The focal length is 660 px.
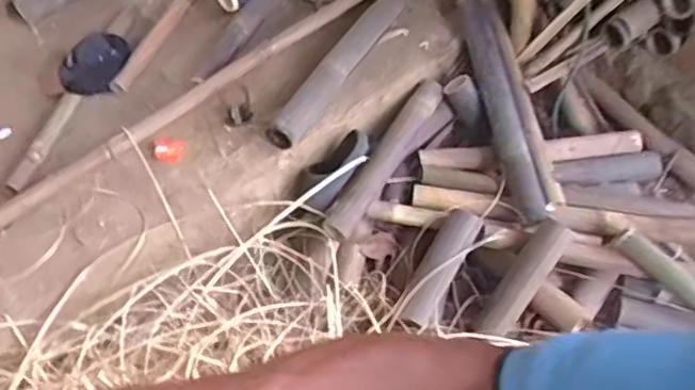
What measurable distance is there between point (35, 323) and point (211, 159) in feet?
1.70

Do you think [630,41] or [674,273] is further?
[630,41]

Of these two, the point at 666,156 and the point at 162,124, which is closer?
the point at 162,124

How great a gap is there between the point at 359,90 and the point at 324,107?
11.1 cm

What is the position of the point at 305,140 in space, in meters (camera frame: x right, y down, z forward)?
(-0.101, -0.132, 1.594)

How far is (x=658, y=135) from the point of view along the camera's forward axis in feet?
5.93

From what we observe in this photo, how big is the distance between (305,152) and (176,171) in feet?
0.99

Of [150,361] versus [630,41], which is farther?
[630,41]

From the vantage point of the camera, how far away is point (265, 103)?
163.9cm

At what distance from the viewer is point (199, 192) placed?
1.51m

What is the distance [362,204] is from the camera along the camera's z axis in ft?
5.36

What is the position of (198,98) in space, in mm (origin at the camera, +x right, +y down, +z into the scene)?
(-367, -238, 1635)

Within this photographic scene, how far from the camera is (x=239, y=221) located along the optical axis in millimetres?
1539

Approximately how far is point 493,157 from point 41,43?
125.2cm

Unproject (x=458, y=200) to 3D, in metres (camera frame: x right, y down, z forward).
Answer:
(0.279, 0.015, 1.658)

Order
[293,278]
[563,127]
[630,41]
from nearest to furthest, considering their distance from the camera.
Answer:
[293,278], [630,41], [563,127]

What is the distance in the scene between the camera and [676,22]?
172.4cm

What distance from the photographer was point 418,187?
5.444 feet

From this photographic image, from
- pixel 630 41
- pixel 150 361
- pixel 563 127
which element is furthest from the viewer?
pixel 563 127

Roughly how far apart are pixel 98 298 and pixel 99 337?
0.08 meters

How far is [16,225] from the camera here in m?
1.46

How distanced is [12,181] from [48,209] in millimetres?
99

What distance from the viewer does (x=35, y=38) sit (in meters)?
1.79
